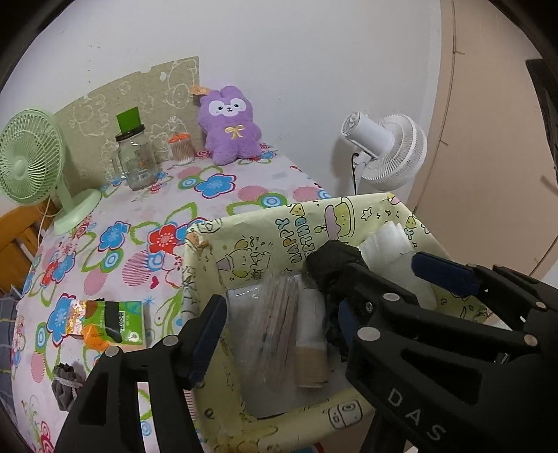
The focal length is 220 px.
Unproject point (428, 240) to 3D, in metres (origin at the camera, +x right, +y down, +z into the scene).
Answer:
(0.124, -0.003, 0.151)

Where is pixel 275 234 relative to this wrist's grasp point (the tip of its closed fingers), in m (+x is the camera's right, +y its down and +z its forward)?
(-0.005, -0.042, 0.046)

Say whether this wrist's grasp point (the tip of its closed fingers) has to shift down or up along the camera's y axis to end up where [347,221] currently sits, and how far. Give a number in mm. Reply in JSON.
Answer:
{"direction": "up", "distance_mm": 55}

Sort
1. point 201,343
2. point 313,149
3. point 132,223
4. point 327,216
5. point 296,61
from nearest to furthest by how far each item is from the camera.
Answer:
1. point 201,343
2. point 327,216
3. point 132,223
4. point 296,61
5. point 313,149

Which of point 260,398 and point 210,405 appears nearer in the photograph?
point 210,405

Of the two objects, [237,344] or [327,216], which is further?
[327,216]

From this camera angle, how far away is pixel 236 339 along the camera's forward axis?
16.6 cm

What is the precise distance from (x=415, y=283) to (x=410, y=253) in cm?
2.7

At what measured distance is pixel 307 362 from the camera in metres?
0.153

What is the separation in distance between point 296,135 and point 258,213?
22.78 inches

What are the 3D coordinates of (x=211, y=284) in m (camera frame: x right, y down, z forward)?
(-0.055, 0.032, 0.161)

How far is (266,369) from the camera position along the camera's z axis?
0.148 metres

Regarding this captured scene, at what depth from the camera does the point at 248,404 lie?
132 millimetres

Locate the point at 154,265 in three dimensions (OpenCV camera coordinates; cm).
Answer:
(-17.0, 2.9, 25.1)

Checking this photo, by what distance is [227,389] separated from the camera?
0.107 meters

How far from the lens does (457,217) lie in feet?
2.618

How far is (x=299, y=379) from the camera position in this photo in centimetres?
14.4

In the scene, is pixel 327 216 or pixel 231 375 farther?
pixel 327 216

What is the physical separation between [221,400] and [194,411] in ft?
0.086

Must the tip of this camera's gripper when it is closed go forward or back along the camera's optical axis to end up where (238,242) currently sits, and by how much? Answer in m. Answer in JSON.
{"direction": "forward", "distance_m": 0.042}

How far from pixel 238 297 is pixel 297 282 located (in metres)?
0.060

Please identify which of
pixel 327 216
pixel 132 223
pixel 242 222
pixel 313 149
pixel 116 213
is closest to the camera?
pixel 242 222

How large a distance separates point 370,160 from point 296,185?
393 millimetres

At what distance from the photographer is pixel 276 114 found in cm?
56.0

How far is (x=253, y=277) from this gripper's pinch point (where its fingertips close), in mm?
78

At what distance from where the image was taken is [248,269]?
0.639ft

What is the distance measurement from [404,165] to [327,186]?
368 millimetres
